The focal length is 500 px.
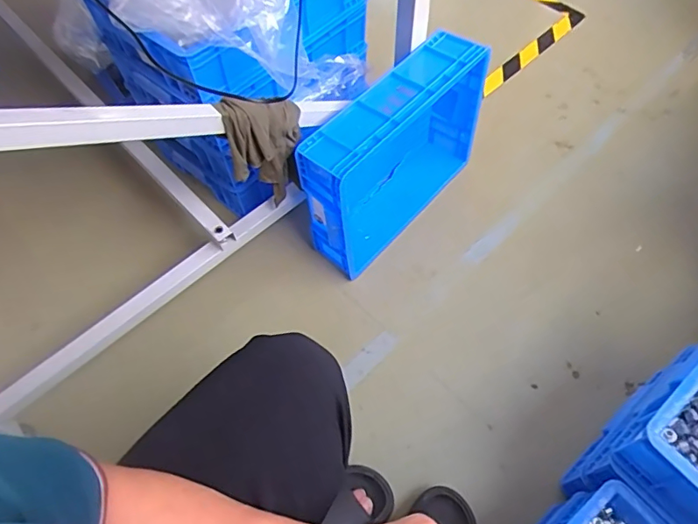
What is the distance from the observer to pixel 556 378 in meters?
0.88

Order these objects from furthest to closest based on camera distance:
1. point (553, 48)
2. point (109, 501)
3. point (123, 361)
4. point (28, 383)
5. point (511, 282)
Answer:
point (553, 48) > point (511, 282) > point (123, 361) > point (28, 383) > point (109, 501)

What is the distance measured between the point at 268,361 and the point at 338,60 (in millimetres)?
616

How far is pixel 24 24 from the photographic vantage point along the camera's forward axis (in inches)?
54.14

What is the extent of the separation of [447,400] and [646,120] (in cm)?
86.3

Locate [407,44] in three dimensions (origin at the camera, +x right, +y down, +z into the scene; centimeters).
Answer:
(10.3, -38.3, 88.6)

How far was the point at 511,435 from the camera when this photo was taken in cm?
84.7

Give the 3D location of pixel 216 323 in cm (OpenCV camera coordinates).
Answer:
(-24.2, 11.3, 92.4)

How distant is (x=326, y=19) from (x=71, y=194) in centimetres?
62.2

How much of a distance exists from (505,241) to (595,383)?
0.32 meters

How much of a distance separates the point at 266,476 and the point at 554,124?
1.03m

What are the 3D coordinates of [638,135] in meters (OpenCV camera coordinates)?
(0.686, -0.299, 1.190)

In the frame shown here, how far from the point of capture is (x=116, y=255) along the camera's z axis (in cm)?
102.5

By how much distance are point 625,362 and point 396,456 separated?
0.44 meters

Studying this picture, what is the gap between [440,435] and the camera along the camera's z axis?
0.84m

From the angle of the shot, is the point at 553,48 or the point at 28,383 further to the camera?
the point at 553,48

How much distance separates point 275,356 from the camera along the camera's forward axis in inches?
19.20

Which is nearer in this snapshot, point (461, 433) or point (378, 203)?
point (461, 433)

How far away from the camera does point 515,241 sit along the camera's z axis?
1.04 m

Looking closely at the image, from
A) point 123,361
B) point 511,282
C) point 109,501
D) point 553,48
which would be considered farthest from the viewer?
point 553,48

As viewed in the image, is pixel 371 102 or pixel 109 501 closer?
pixel 109 501

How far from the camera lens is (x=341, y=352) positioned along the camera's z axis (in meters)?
0.95

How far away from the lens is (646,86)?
1239 mm
